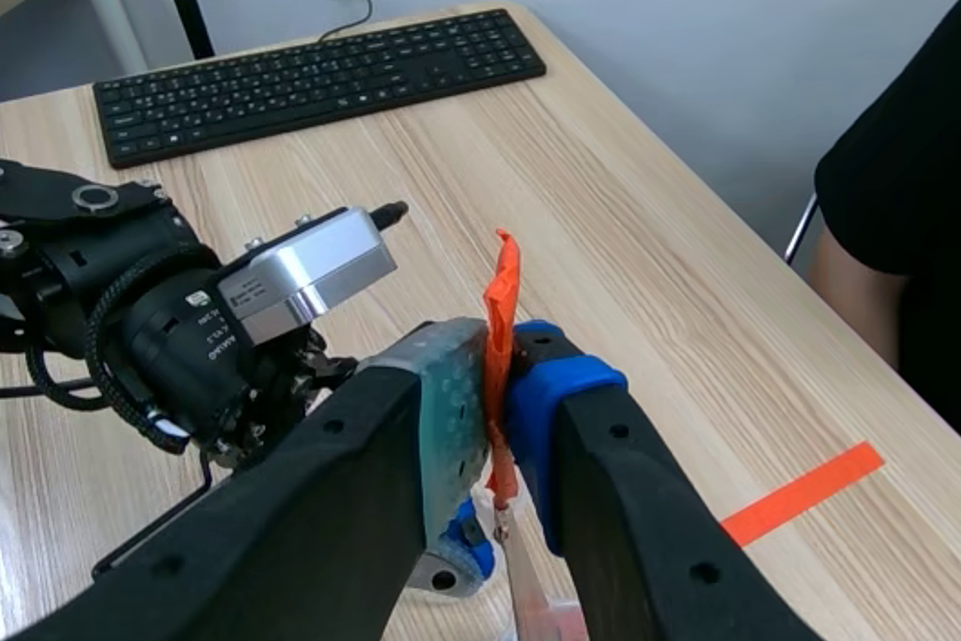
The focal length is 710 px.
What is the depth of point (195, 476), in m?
0.449
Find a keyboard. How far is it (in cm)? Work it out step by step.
Position in the image: (158, 117)
Opposite edges: (102, 127), (528, 42)
Size in pixels = √((528 - 102)² + (127 - 42)²) = 434 px
Real size ≈ 41.9 cm
Depth = focal length · real size / size in pixels = 710 · 41.9 / 434 = 68.5 cm
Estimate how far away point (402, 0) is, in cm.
87.6
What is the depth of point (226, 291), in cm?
26.3
